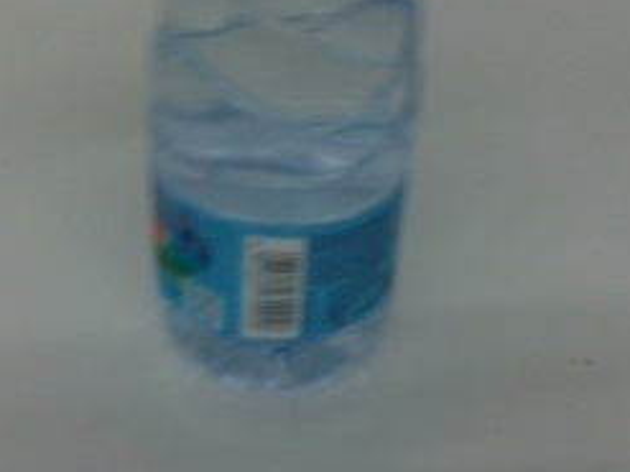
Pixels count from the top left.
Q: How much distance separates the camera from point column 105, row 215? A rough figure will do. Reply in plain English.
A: The camera sees point column 105, row 215 at a depth of 36 cm.
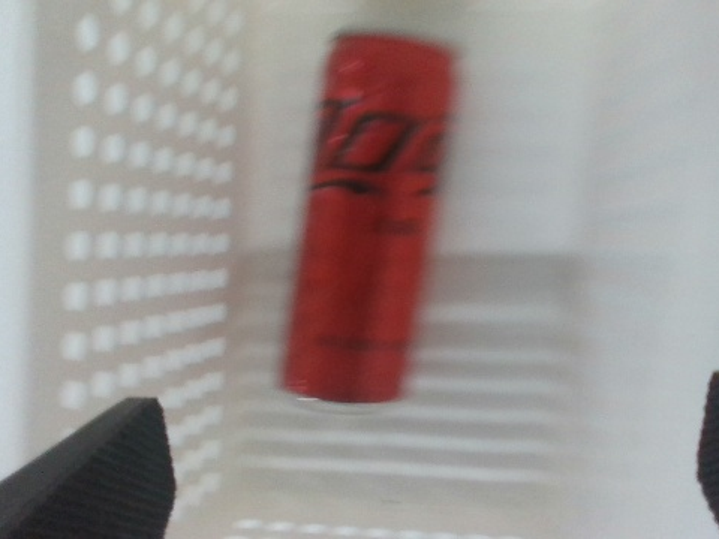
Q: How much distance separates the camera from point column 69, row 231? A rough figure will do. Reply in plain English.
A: The camera sees point column 69, row 231 at a depth of 21 cm.
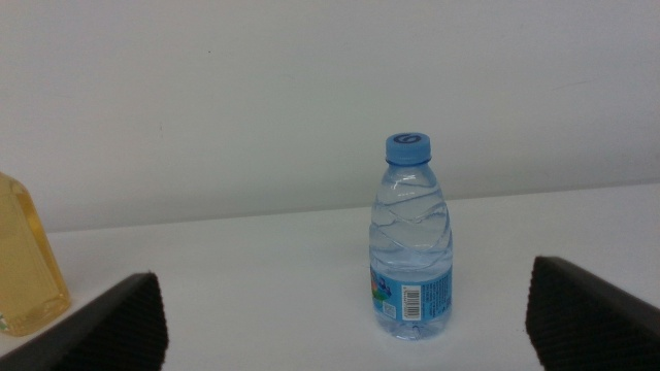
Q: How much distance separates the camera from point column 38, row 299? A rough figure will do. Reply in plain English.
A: The camera sees point column 38, row 299 at a depth of 45 cm.
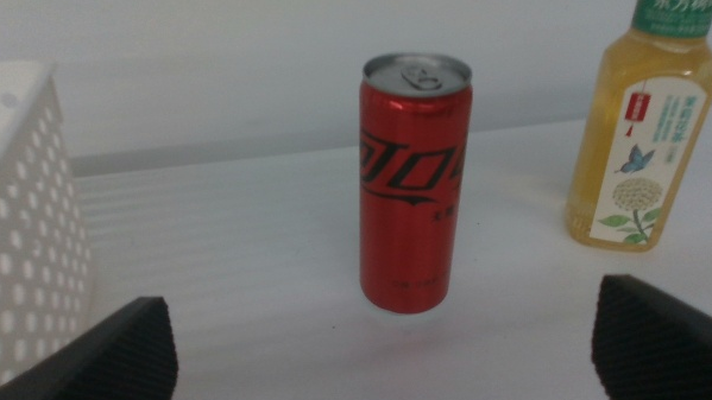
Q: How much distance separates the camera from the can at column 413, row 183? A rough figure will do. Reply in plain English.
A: The camera sees the can at column 413, row 183 at a depth of 27 cm.
